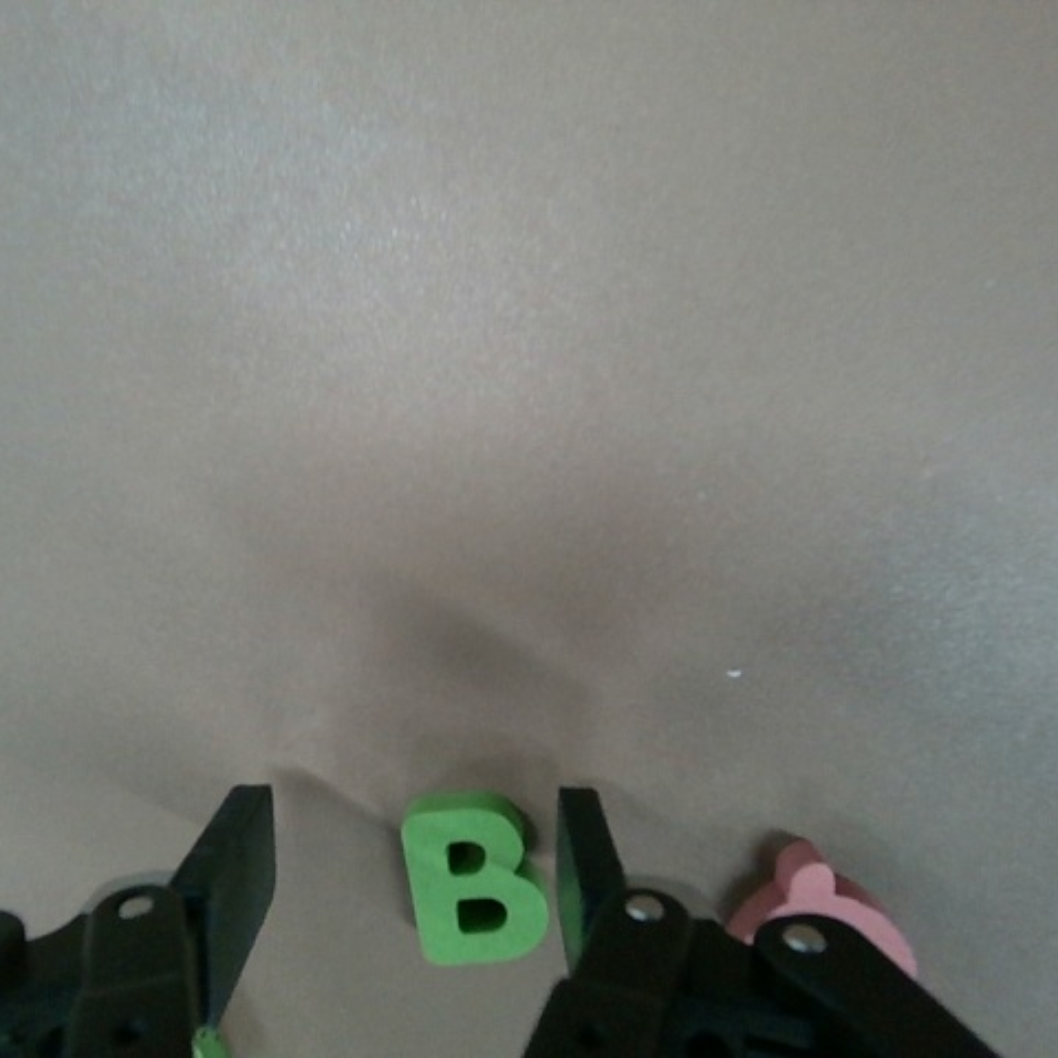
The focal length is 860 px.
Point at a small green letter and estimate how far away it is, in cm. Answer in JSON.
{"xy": [481, 902], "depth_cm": 16.6}
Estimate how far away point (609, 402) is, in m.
0.151
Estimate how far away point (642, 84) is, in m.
0.142
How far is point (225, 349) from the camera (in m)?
0.156
